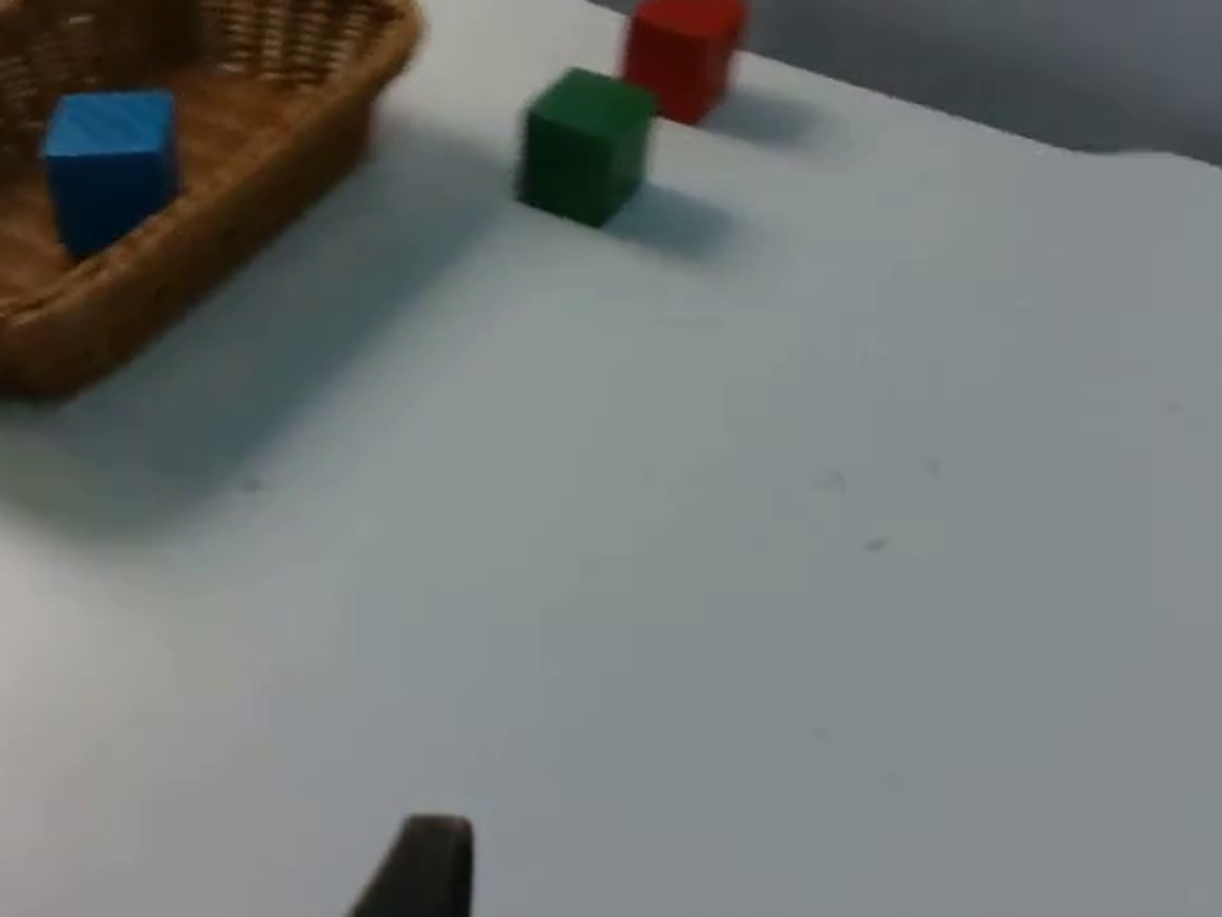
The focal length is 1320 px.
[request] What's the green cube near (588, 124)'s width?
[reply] 0.061 m
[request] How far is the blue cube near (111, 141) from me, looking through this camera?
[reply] 0.578 m
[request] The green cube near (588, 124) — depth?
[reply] 0.628 m
